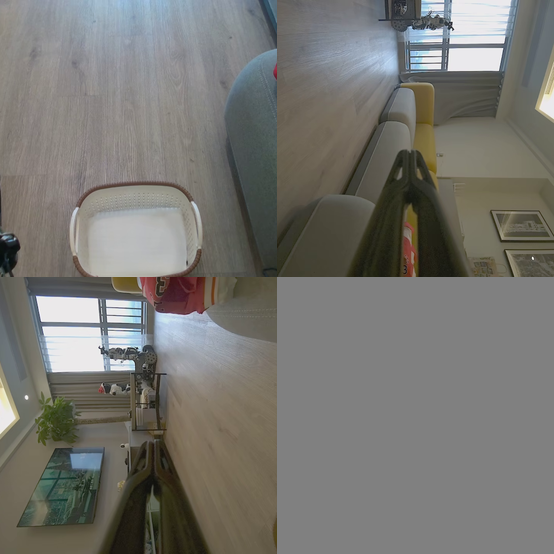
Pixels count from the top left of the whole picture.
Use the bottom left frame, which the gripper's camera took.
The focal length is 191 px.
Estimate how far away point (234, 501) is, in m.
0.931
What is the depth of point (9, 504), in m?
2.458
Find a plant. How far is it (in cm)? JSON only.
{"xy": [56, 419], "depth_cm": 361.9}
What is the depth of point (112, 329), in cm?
389.9
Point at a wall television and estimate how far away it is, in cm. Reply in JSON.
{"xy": [64, 485], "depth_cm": 264.6}
